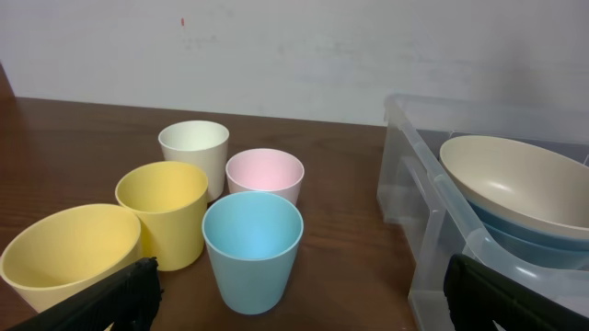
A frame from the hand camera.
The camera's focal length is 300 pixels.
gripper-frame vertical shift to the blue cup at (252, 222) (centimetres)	down by 9.3
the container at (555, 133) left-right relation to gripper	right
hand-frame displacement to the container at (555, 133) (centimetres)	right by 33.2; down by 5.7; forward by 29.0
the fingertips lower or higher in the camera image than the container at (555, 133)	lower
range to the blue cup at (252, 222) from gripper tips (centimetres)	18.2
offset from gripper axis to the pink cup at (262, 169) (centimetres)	left by 3.8; down by 7.8
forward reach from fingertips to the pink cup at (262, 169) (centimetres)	22.8
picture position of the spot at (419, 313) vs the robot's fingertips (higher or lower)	lower
